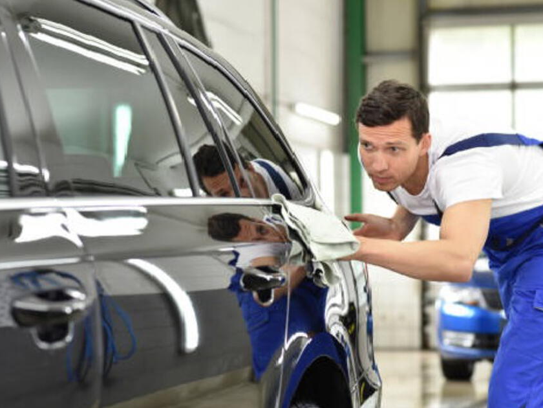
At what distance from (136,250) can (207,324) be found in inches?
11.1

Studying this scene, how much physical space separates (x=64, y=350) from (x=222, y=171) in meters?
1.00

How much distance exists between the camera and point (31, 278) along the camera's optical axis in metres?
1.66

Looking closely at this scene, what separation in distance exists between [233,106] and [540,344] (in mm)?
1239

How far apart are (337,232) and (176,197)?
0.65 meters

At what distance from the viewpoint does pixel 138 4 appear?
265cm

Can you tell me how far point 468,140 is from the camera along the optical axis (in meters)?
3.50

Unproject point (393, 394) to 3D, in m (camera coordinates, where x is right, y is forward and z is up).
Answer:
(0.97, 10.17, -1.51)

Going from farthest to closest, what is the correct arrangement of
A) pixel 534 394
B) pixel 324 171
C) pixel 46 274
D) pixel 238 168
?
pixel 324 171 > pixel 534 394 > pixel 238 168 > pixel 46 274

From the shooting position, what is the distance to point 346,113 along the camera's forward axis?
18.0 m

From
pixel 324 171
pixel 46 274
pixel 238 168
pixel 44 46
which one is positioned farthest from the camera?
pixel 324 171

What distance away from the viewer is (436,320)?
35.3 feet

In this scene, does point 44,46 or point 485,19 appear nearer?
point 44,46

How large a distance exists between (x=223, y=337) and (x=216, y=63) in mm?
936

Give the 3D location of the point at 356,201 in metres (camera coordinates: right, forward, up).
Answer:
(1.19, 17.92, 0.04)

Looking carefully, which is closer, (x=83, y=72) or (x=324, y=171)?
(x=83, y=72)

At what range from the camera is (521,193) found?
3711mm

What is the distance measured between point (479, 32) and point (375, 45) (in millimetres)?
1488

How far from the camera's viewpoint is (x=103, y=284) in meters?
1.82

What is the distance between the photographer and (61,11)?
2.11 meters

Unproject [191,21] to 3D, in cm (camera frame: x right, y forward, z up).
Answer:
(-67, 1075, 153)

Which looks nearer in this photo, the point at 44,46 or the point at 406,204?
the point at 44,46

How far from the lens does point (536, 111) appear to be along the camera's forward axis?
1733 centimetres
